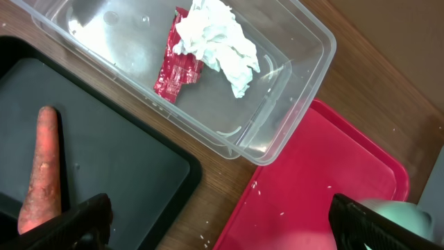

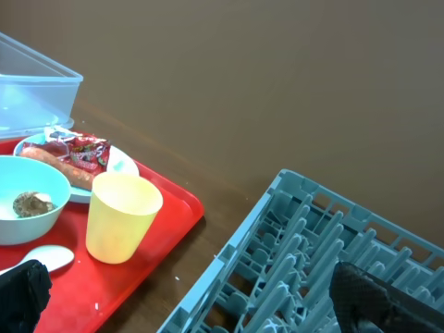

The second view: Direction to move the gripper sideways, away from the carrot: right.
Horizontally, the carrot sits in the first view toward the left.
